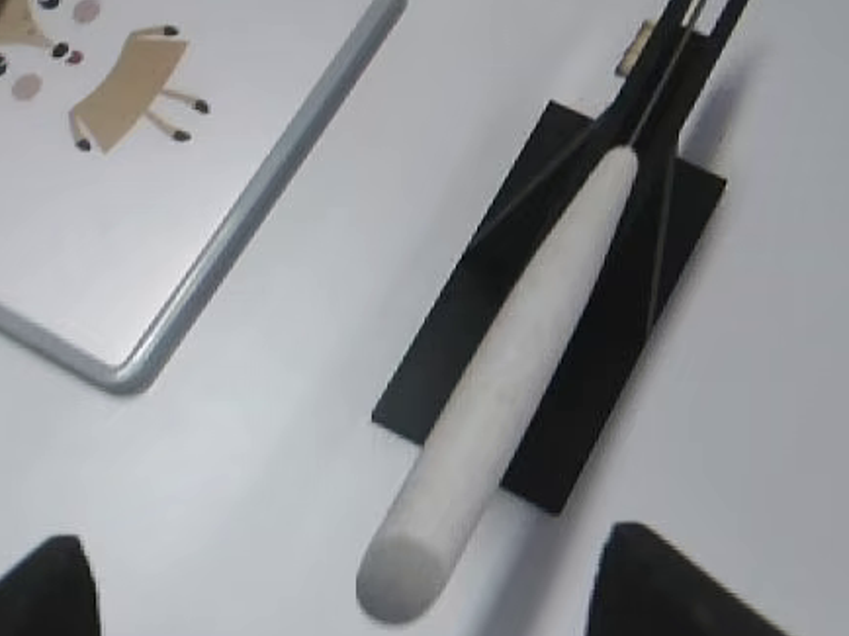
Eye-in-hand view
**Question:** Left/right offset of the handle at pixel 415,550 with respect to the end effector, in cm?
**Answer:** 1.5cm to the right

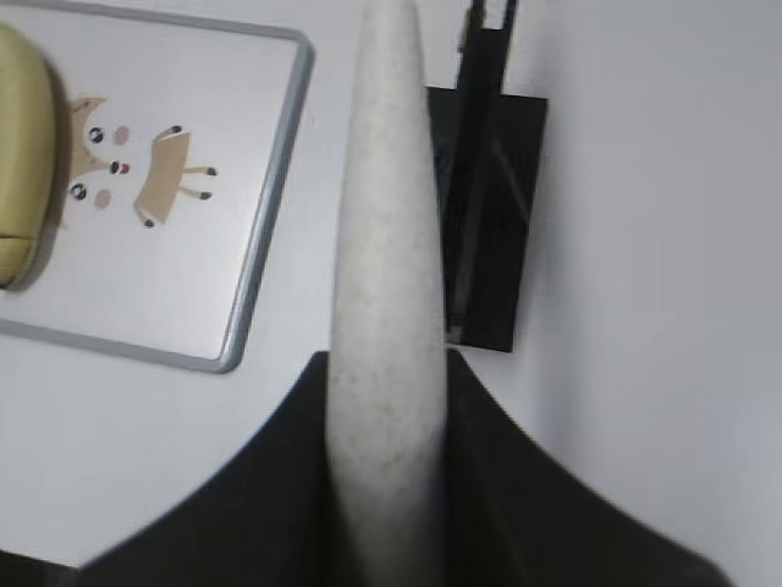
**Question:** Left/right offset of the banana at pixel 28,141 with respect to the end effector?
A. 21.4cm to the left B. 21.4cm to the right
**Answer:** A.

